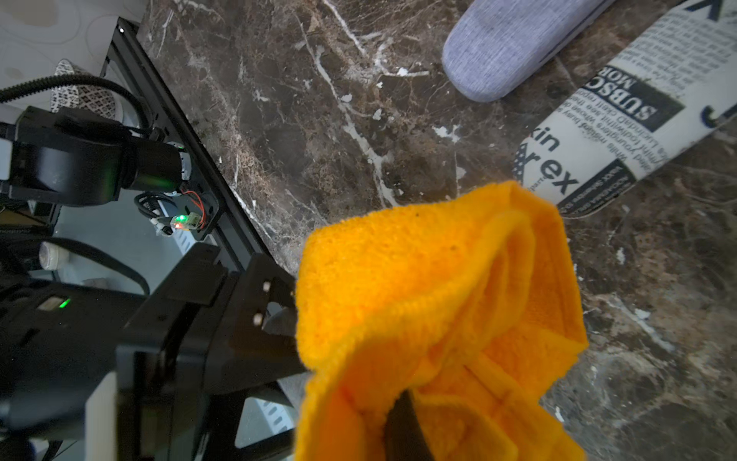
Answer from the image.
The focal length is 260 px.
By my estimate, the spot at pixel (186, 144) is thirty-six centimetres from the camera.
The distance between the lens and the spot at pixel (492, 136) is twenty centimetres.
The estimated depth of the spot at pixel (114, 243) from the camera is forty-eight centimetres.
The Euclidean distance from the spot at pixel (186, 144) to the spot at pixel (340, 39) measures twenty-six centimetres.
